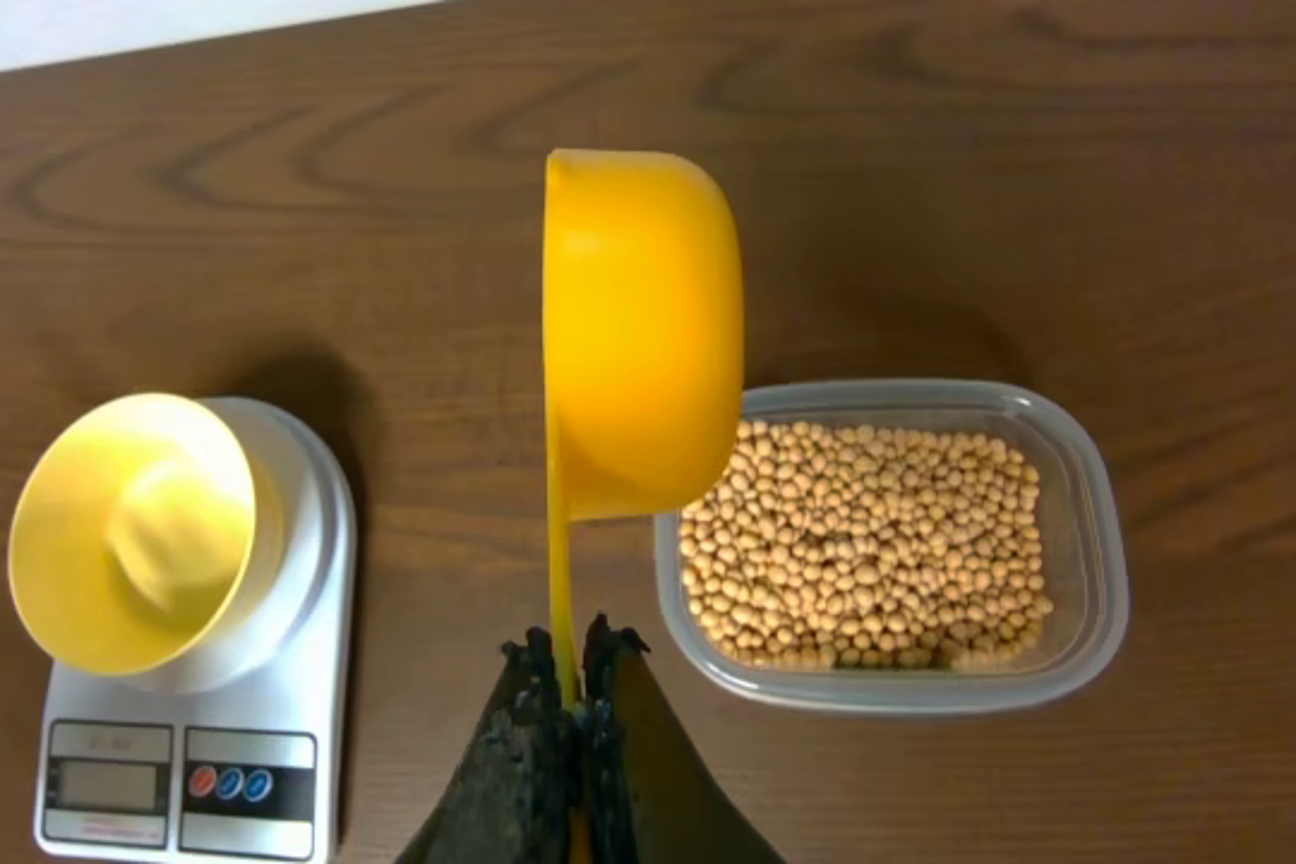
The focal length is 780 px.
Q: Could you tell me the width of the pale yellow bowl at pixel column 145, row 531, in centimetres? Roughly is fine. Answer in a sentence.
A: The real-world width of the pale yellow bowl at pixel column 145, row 531 is close to 12 centimeters.
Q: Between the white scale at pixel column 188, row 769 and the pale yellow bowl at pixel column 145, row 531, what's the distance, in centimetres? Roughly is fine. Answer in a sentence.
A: The direct distance between the white scale at pixel column 188, row 769 and the pale yellow bowl at pixel column 145, row 531 works out to 11 centimeters.
